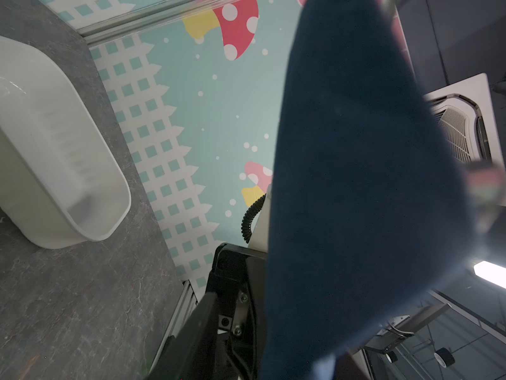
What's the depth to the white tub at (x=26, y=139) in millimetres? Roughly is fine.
297
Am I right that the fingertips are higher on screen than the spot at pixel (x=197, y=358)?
yes
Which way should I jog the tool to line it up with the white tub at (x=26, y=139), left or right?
left
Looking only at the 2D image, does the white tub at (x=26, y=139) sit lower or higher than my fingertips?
higher
